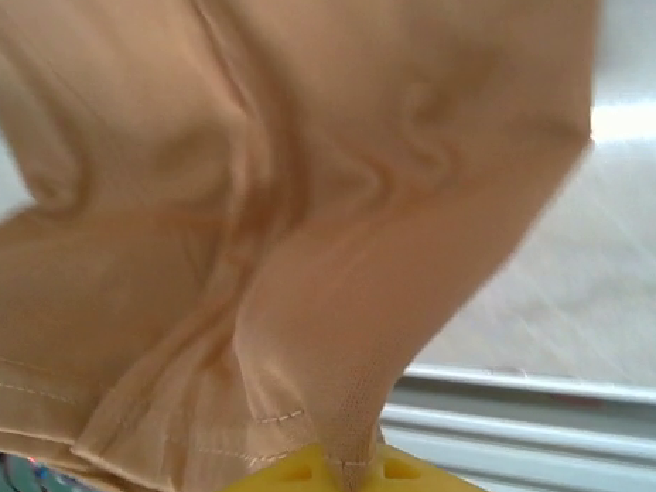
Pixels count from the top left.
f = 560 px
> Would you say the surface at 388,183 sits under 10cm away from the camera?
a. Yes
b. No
b. No
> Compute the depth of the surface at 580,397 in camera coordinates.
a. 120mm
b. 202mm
b. 202mm
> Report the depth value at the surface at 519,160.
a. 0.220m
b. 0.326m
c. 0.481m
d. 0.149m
d. 0.149m
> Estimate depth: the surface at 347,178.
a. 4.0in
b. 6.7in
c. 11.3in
b. 6.7in
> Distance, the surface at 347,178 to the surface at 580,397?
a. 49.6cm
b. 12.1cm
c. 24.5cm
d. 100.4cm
b. 12.1cm
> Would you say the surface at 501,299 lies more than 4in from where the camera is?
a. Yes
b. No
a. Yes
